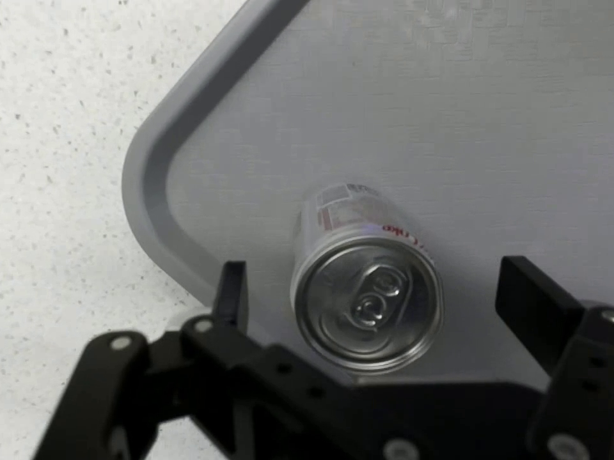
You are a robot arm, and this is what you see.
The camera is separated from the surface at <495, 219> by 276 millimetres.
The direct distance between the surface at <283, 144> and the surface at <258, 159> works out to 16 millimetres.
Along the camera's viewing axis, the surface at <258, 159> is 264 millimetres out.
